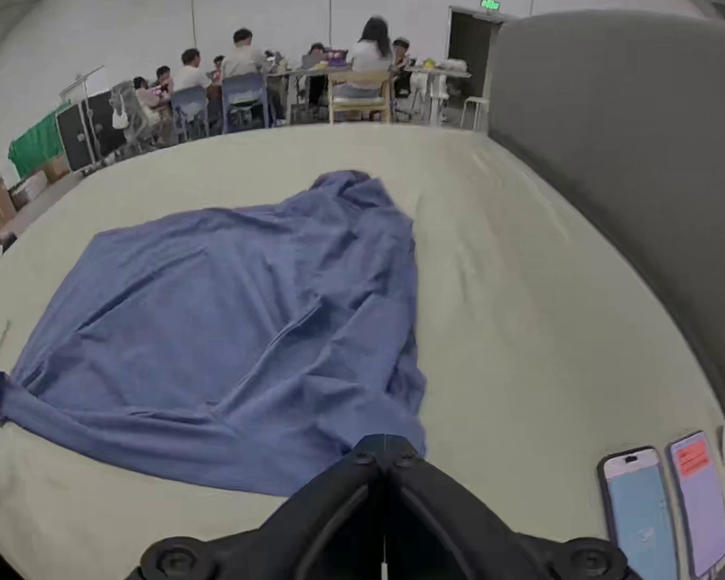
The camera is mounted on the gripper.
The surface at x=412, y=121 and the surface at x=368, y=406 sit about 4166 mm from each other.
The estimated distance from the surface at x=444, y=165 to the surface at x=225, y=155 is 646 mm.
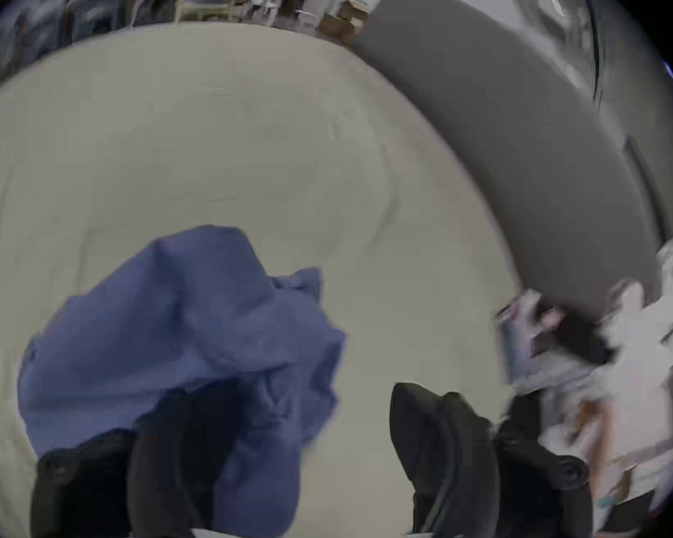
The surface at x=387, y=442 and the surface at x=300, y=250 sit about 223 mm from each other.
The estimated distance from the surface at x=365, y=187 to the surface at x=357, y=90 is 396 mm.
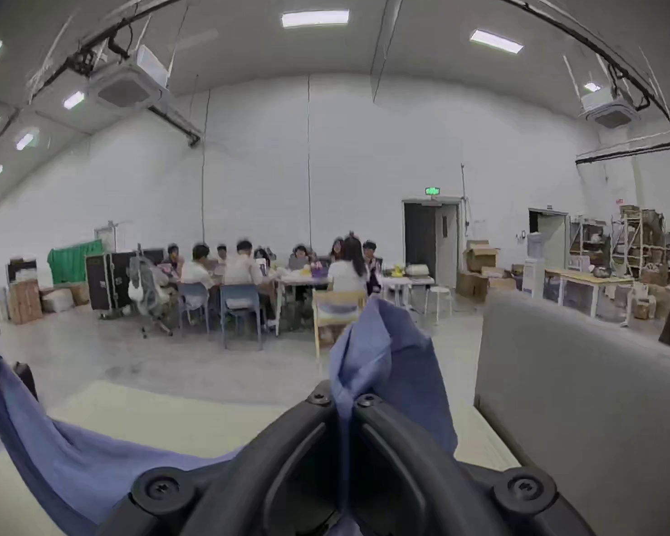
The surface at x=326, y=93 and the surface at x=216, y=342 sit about 5630 mm from each other.
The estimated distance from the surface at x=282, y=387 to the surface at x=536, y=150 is 8133 mm.
